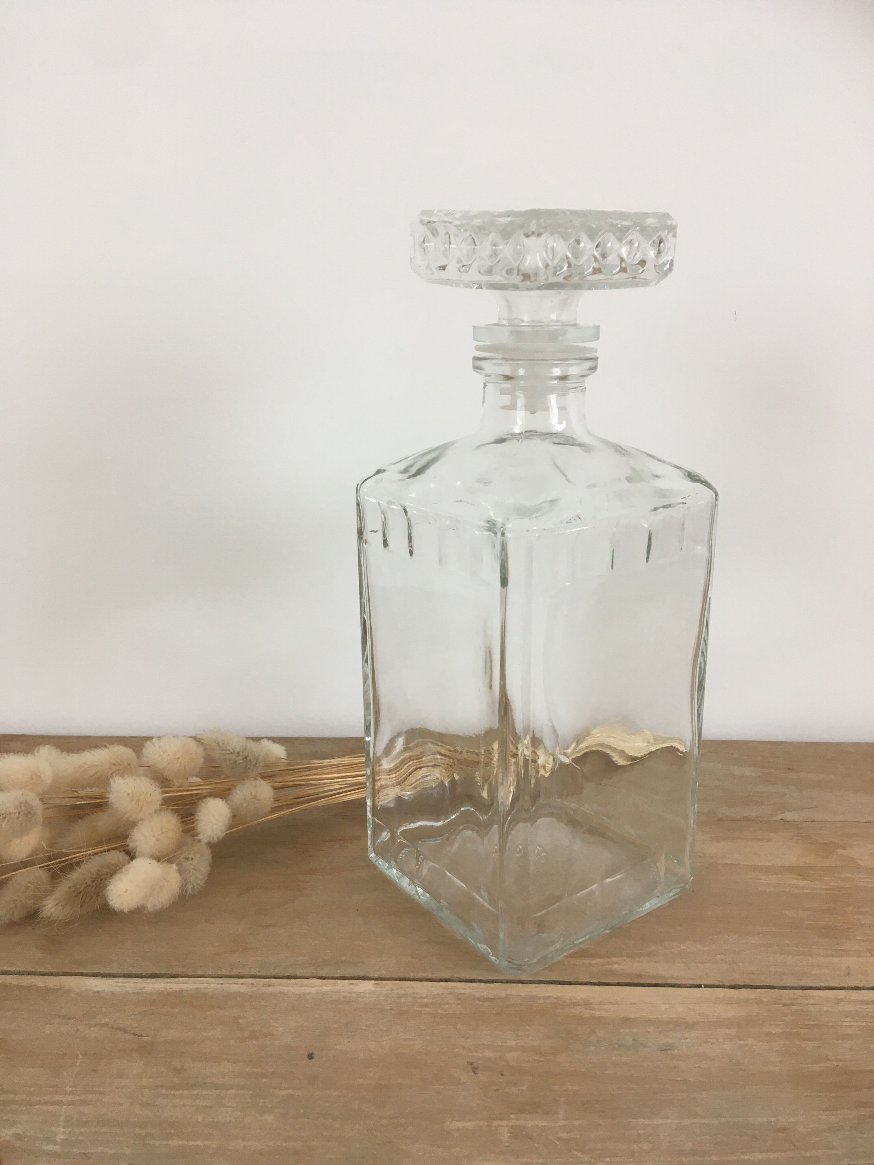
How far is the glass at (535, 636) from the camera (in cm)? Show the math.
Endpoints: (530, 208), (530, 973)
Physical span: about 26.3 cm
Span in pixels = 973 - 208 = 765 px
Focal length: about 980 px
Depth = focal length * physical span / span in pixels = 980 * 26.3 / 765 = 33.7 cm
